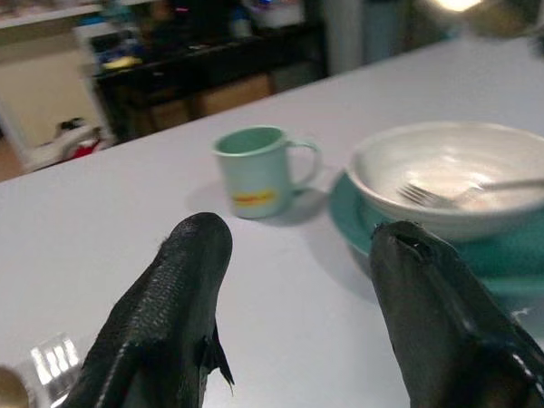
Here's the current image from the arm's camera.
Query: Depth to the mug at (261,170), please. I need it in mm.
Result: I'd say 358 mm.
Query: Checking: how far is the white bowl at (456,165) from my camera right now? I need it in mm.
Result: It's 336 mm away.
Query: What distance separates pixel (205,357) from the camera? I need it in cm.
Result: 8 cm, roughly.
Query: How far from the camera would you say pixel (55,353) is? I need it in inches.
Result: Roughly 11 in.
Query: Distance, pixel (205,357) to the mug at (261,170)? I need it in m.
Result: I get 0.29 m.
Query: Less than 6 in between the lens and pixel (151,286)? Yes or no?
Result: yes
